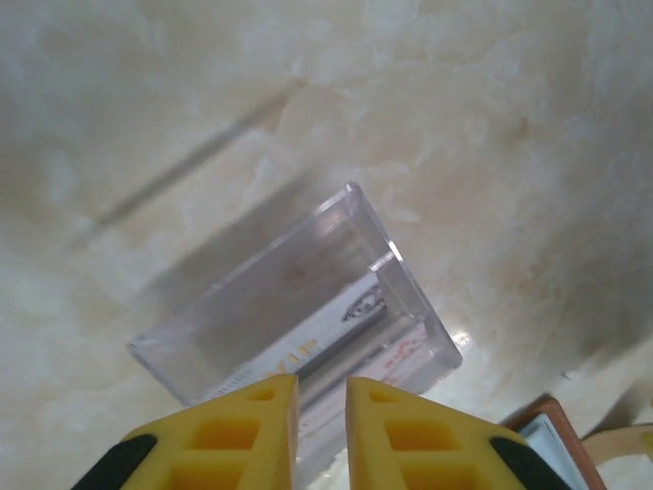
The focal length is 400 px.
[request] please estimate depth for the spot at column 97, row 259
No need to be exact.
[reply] 196 millimeters
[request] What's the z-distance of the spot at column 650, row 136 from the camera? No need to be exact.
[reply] 243 millimeters
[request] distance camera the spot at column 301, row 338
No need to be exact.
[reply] 173 millimeters
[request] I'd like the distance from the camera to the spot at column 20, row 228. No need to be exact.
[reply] 189 millimeters
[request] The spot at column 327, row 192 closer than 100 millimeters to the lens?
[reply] no
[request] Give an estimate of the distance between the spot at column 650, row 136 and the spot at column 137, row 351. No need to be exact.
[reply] 322 millimeters
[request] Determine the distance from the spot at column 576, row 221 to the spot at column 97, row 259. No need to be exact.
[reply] 269 millimeters
